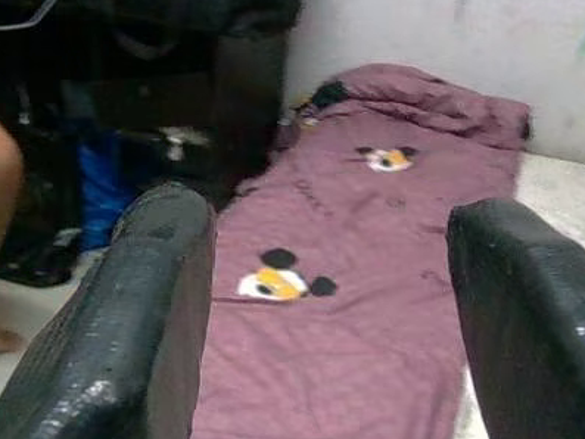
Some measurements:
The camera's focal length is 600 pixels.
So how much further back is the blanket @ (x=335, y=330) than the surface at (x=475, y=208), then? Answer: 64.8cm.
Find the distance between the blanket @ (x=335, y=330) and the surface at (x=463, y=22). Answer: 87.5cm.
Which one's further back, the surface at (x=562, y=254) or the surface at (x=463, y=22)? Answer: The surface at (x=463, y=22).
